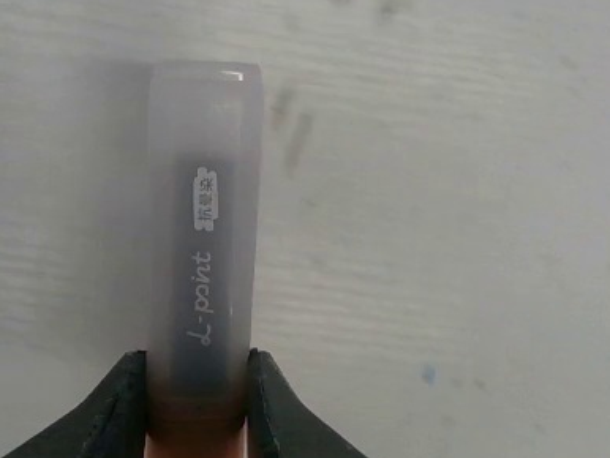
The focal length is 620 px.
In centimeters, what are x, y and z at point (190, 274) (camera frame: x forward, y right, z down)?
(12.6, -2.4, 0.9)

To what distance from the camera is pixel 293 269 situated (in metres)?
0.17

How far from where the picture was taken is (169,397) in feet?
0.42

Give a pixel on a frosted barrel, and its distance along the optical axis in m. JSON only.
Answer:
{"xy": [204, 251], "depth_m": 0.126}

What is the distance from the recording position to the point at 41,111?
0.477 ft

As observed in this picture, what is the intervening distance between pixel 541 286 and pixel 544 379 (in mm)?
32

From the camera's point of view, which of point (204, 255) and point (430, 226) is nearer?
point (204, 255)

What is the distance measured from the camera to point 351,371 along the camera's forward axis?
0.18m

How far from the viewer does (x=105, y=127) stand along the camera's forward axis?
0.493 feet

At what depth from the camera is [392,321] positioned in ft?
0.60

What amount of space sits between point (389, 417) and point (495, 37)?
0.373 feet

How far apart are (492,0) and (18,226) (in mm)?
135

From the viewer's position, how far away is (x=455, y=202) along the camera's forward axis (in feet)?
0.59

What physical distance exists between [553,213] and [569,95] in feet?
0.11

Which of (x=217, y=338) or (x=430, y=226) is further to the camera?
(x=430, y=226)

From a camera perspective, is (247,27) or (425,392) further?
(425,392)

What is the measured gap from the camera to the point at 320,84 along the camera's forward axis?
0.16 metres

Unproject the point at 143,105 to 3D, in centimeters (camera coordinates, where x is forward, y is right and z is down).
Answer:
(15.1, -4.0, -3.1)
